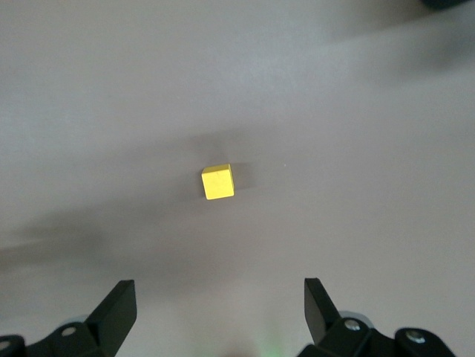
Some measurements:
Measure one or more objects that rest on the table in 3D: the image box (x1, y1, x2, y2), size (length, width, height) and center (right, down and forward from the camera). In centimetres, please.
1. yellow cube: [202, 164, 234, 200]; [5.1, 5.1, 5.2]; [-3.3, 0.3, 52.6] cm

